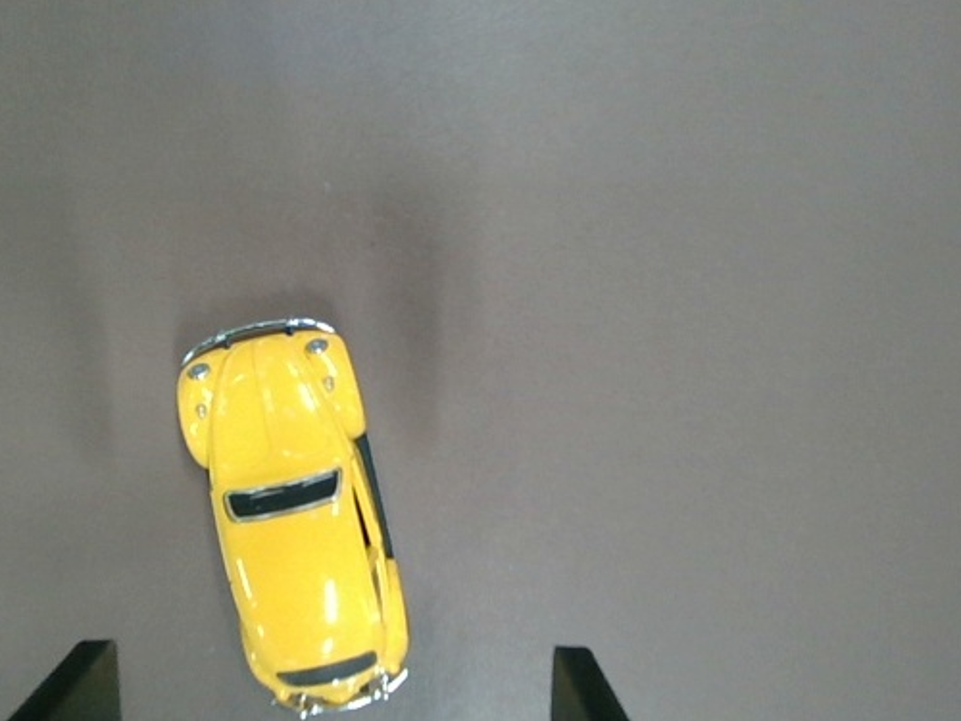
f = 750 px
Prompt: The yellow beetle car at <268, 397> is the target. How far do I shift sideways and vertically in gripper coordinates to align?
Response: left: 1.9cm; up: 5.6cm

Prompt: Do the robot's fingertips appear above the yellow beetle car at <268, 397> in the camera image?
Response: no

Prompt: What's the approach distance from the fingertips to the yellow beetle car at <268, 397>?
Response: 2.6cm

